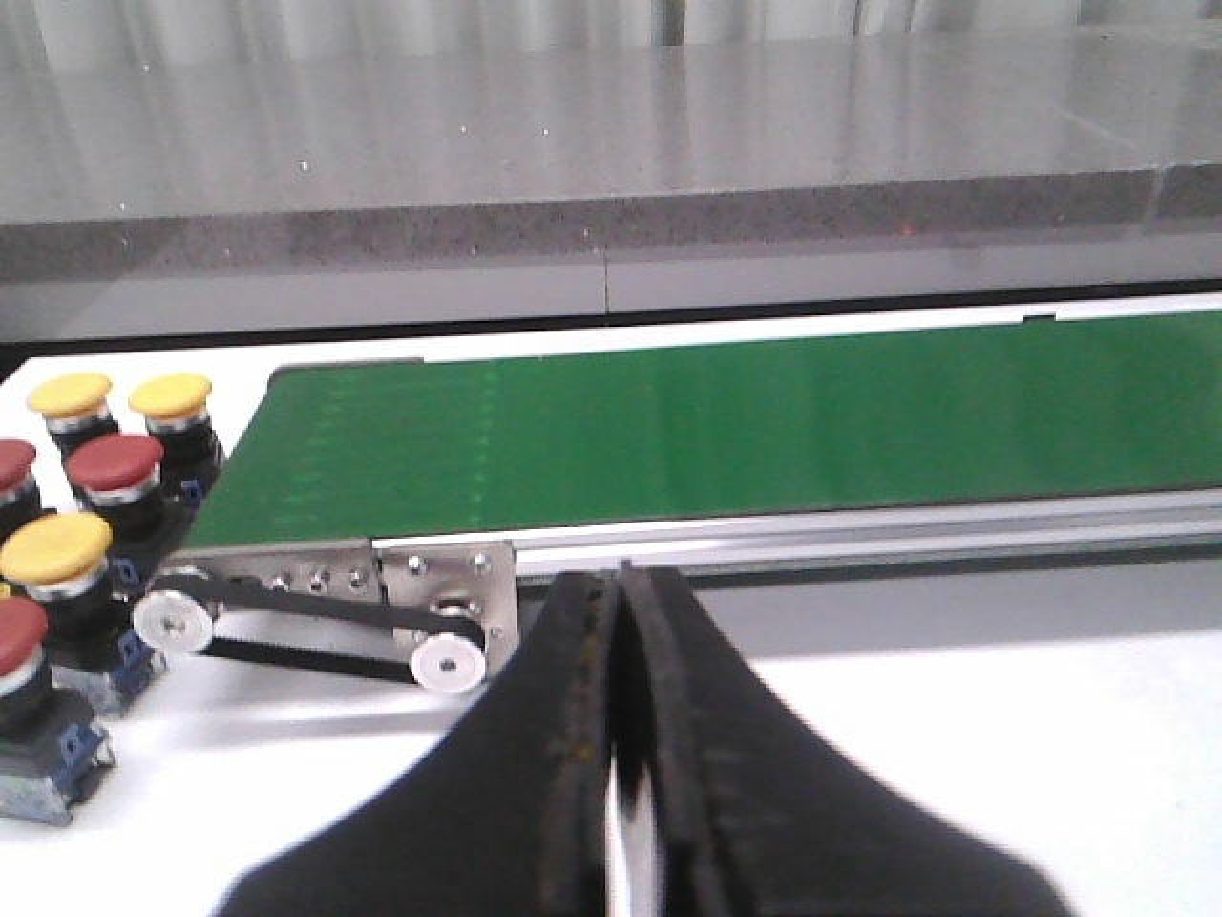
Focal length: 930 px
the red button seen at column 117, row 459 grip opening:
37 millimeters.
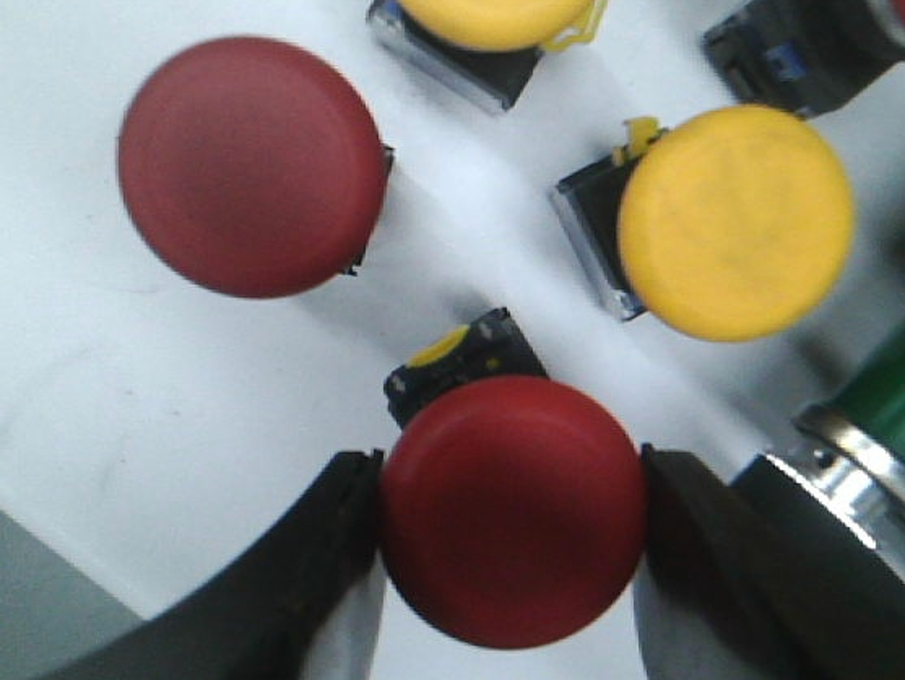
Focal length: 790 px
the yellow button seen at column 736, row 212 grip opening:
38 millimeters.
